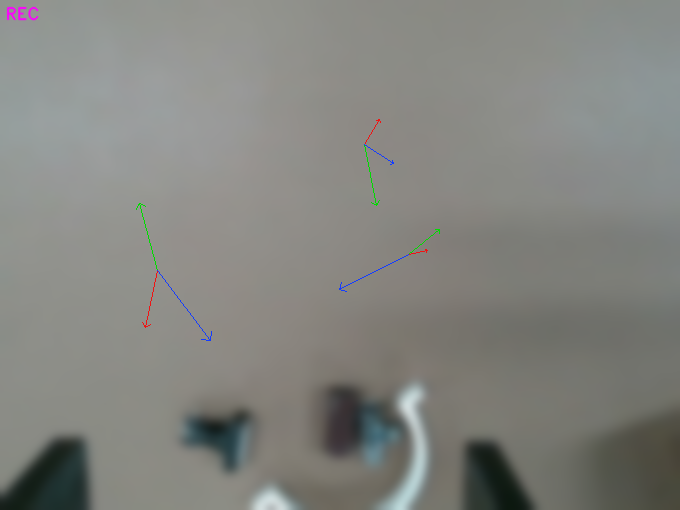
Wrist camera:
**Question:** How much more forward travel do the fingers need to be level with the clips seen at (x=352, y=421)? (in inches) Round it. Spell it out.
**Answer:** seventeen inches

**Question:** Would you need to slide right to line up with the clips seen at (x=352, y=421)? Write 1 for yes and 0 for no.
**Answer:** 1

